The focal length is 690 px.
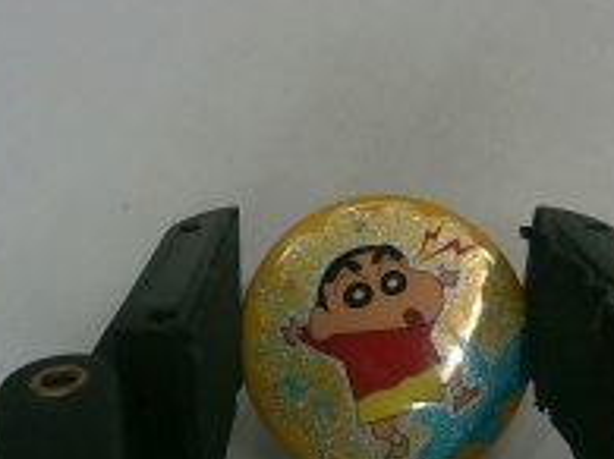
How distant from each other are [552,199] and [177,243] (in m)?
0.079

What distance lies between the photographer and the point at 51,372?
7.0 cm

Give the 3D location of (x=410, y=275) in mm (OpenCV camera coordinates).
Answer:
(14, 6, 91)

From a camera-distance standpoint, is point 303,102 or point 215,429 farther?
point 303,102

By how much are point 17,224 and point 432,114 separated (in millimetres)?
90

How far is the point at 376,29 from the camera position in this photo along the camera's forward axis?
155 millimetres

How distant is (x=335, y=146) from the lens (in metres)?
0.144

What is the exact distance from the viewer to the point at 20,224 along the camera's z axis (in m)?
0.143

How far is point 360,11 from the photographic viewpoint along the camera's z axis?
0.158 meters

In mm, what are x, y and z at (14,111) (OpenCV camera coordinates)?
(-66, -26, 155)

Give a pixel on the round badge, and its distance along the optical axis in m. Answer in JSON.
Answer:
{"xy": [382, 337], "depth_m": 0.088}

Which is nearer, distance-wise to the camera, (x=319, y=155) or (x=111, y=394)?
(x=111, y=394)

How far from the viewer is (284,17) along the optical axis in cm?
15.9

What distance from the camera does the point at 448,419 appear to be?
0.085m

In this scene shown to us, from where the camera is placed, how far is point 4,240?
14.2cm

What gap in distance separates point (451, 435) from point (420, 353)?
11 millimetres
